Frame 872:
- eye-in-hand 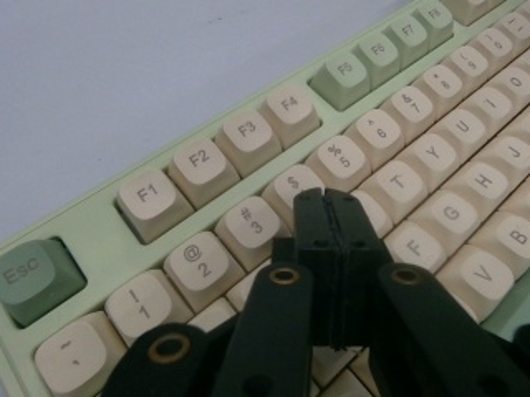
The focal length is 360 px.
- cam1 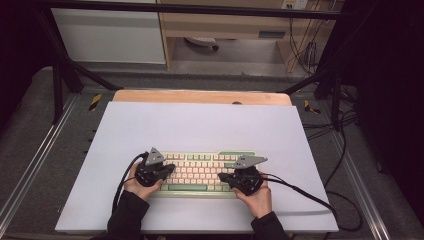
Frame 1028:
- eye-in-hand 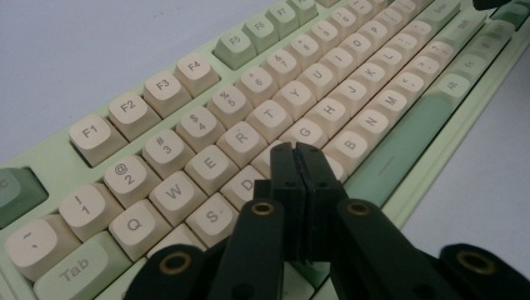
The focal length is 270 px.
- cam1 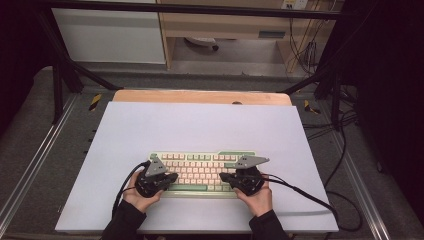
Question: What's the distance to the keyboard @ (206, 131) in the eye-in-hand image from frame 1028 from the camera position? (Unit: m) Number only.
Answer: 0.124

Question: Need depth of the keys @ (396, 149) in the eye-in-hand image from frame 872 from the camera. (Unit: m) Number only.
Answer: 0.127

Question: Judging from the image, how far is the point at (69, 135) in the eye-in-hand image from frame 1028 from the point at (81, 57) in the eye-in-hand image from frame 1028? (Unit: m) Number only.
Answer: 0.111

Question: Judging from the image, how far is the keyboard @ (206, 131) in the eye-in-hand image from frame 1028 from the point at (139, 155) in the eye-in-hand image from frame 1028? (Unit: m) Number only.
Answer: 0.033

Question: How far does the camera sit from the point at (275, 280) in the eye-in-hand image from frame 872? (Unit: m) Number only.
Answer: 0.068

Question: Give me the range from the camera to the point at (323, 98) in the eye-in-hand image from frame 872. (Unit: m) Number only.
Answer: 0.141

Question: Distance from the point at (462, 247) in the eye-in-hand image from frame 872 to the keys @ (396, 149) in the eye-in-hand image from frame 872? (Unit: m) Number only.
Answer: 0.040

